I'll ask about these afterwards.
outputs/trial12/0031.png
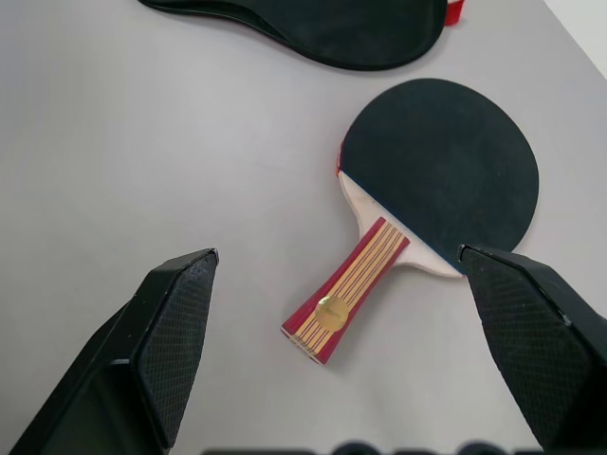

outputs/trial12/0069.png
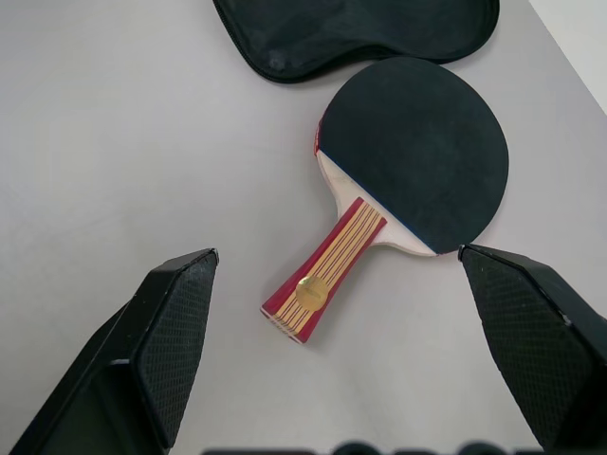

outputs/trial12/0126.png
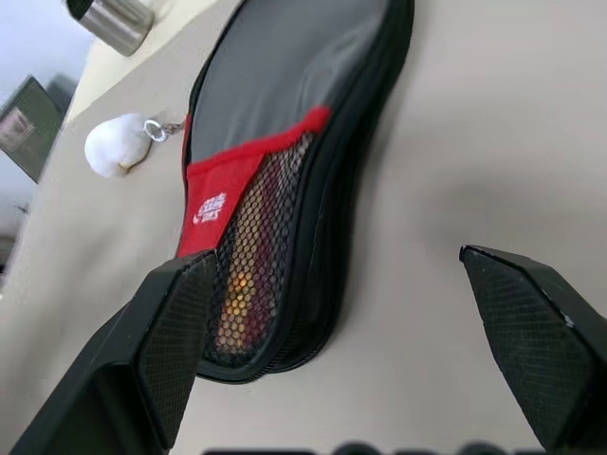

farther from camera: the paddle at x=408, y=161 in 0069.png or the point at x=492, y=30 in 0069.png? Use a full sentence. Comparing the point at x=492, y=30 in 0069.png and the paddle at x=408, y=161 in 0069.png, the more distant object is the point at x=492, y=30 in 0069.png.
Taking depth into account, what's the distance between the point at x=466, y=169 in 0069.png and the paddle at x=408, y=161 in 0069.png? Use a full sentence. distance from the point at x=466, y=169 in 0069.png to the paddle at x=408, y=161 in 0069.png is roughly 5.4 centimetres
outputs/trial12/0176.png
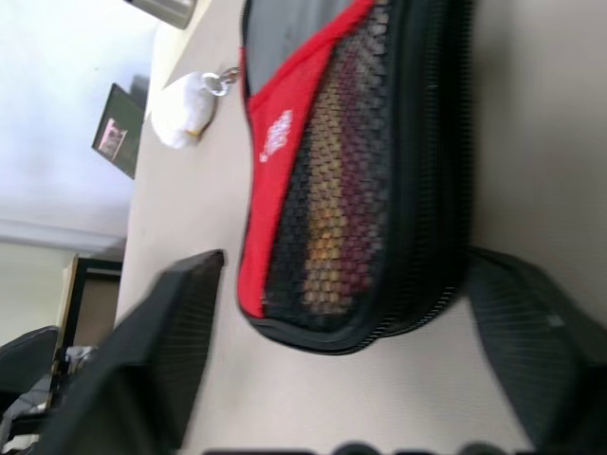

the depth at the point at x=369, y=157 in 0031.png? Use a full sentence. Looking through the camera, the point at x=369, y=157 in 0031.png is about 27.1 centimetres away.
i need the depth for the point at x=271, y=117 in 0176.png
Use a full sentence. The camera's distance to the point at x=271, y=117 in 0176.png comes out to 17.9 centimetres.
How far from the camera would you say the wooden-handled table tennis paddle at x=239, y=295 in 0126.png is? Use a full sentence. The range from the camera to the wooden-handled table tennis paddle at x=239, y=295 in 0126.png is 17.3 centimetres.
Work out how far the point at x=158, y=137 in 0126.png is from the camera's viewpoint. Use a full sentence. The picture puts the point at x=158, y=137 in 0126.png at a depth of 34.7 centimetres.
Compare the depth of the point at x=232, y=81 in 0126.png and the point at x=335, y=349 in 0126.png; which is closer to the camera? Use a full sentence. Measured from the camera, the closer of the point at x=232, y=81 in 0126.png and the point at x=335, y=349 in 0126.png is the point at x=335, y=349 in 0126.png.
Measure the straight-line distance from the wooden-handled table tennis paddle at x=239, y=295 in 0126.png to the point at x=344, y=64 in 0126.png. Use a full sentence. The straight-line distance between the wooden-handled table tennis paddle at x=239, y=295 in 0126.png and the point at x=344, y=64 in 0126.png is 12.5 centimetres.
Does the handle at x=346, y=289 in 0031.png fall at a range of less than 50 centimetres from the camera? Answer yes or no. yes
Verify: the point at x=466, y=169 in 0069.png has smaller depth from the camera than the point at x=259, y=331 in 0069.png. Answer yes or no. no
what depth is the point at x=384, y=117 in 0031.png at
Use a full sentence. Relative to the camera, the point at x=384, y=117 in 0031.png sits at a depth of 28.6 centimetres.
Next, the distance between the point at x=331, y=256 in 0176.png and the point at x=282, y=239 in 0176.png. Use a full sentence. Measured in 3D, the distance from the point at x=331, y=256 in 0176.png to the point at x=282, y=239 in 0176.png is 3.4 centimetres.
